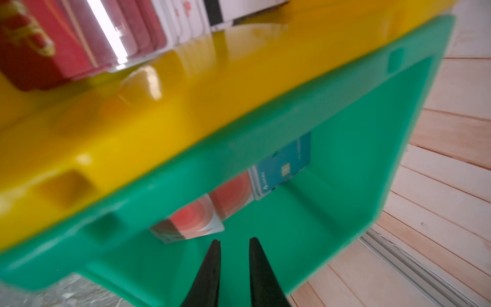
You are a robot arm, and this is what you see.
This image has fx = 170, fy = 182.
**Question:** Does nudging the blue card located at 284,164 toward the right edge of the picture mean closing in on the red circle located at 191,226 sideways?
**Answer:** No.

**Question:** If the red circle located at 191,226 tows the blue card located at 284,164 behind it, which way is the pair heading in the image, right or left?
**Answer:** Left.

